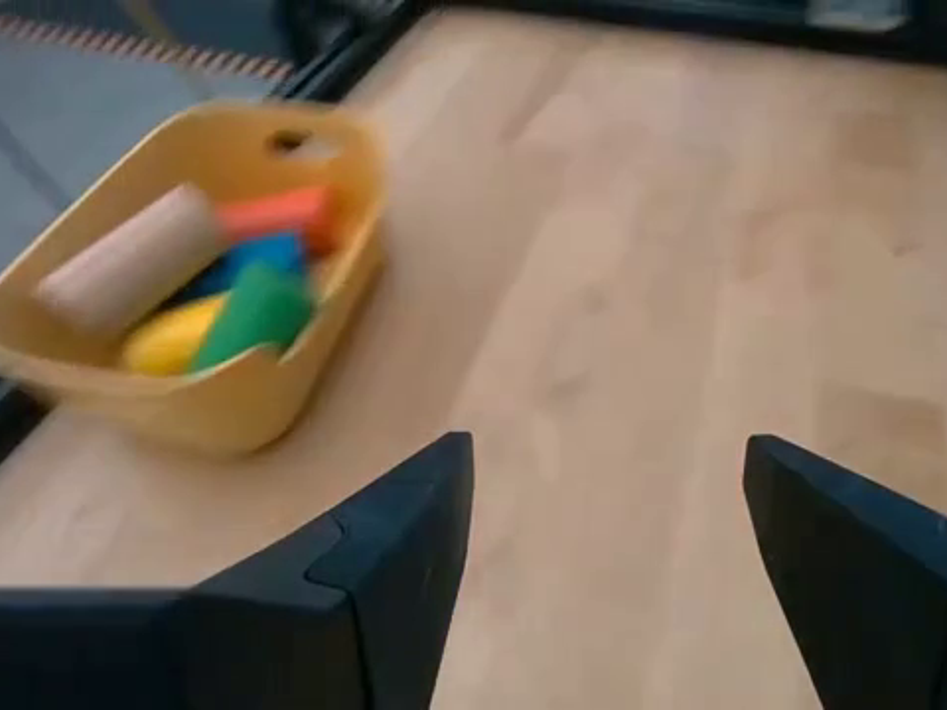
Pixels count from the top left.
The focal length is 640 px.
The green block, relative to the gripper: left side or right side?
Left.
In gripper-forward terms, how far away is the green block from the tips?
About 12.0 centimetres.
